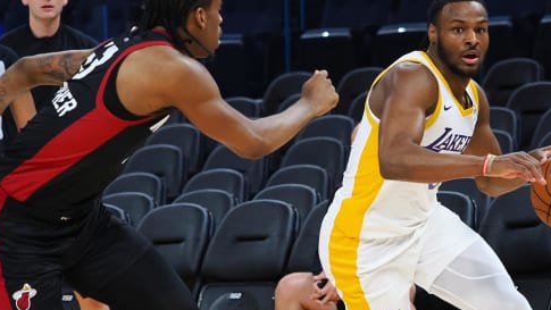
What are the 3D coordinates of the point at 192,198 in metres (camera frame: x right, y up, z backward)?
(-0.56, -0.29, -16.17)

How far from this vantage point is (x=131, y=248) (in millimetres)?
8787

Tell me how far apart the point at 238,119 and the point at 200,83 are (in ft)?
0.68

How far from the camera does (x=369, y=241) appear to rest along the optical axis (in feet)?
31.2

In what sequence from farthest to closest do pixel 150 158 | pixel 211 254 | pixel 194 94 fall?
pixel 150 158, pixel 211 254, pixel 194 94

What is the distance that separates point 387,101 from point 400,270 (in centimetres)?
83

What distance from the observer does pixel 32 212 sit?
8.45m

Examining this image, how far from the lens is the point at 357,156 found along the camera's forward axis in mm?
9708

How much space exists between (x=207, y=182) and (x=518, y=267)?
4326 mm

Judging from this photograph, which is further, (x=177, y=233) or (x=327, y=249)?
(x=177, y=233)

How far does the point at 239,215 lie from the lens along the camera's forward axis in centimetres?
1452

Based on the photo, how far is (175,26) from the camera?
27.4 feet

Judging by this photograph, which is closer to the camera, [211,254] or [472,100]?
[472,100]

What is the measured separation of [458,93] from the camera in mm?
9516

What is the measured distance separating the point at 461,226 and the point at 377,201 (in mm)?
494

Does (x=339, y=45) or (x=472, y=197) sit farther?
(x=339, y=45)

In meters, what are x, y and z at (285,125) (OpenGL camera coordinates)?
(0.04, 0.10, -8.27)

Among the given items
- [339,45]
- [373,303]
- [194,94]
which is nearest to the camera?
[194,94]

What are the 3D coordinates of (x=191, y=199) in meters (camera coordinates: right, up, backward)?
(-0.57, -0.30, -16.17)

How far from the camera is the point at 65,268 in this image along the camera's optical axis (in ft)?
28.3

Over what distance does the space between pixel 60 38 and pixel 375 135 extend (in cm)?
311

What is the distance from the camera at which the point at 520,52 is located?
22.1 metres

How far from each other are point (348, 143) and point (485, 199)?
10.9 ft
